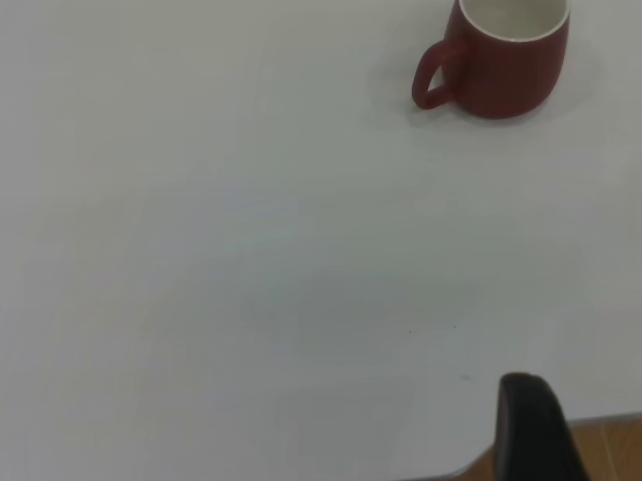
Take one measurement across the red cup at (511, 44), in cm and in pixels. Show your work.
Physical size ≈ 8.7 cm
Endpoints: (444, 35), (564, 52)
Size in pixels = √((564 - 444)² + (52 - 35)²) = 121 px
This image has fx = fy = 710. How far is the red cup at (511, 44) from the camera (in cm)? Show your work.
Depth = focal length × physical size / size in pixels = 710 × 8.7 / 121 = 51.0 cm
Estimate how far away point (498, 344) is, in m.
0.482
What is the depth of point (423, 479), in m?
0.445
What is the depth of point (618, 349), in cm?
48.1
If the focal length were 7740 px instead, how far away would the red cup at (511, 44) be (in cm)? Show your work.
Depth = focal length × physical size / size in pixels = 7740 × 8.7 / 121 = 556.5 cm
